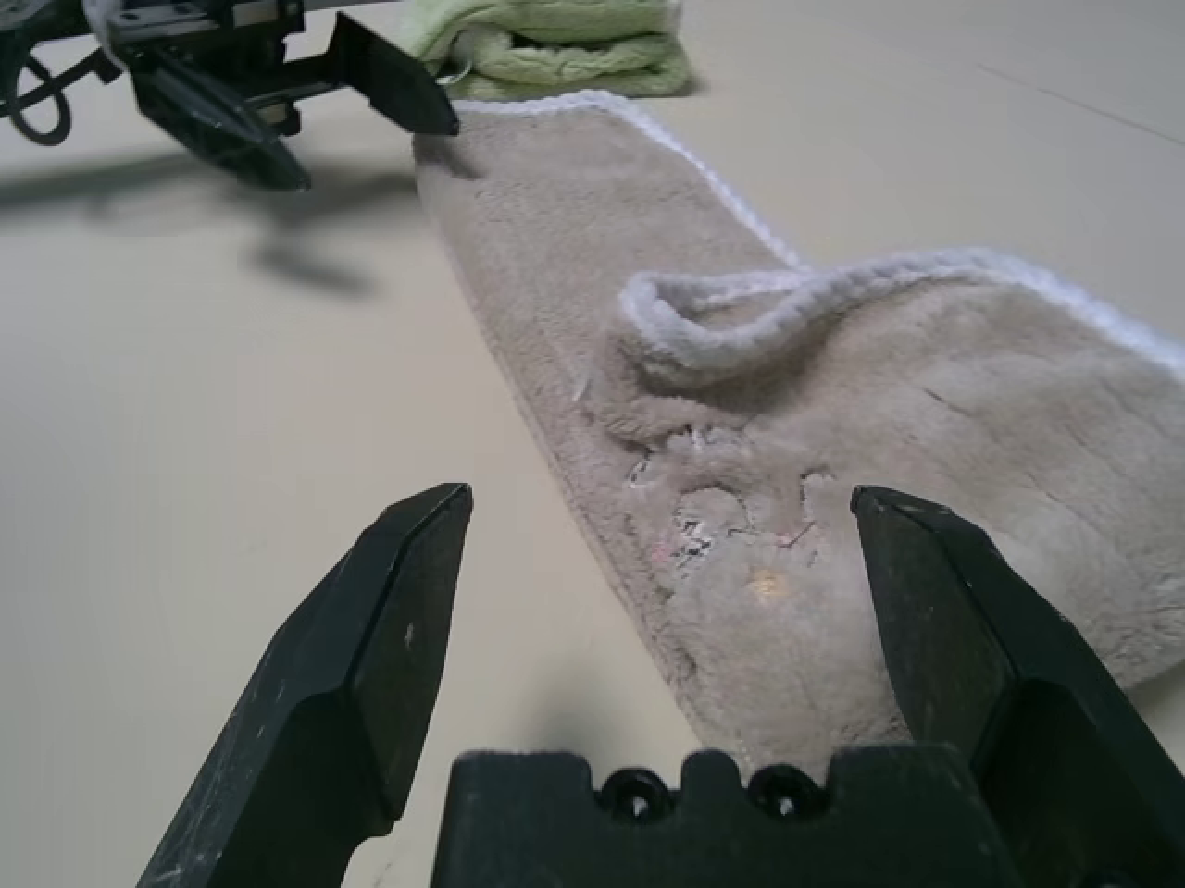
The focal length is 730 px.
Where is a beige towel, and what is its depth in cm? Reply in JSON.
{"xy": [713, 387], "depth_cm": 16.7}
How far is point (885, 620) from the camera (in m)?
0.108
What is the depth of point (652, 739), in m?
0.142
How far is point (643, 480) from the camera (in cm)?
16.6
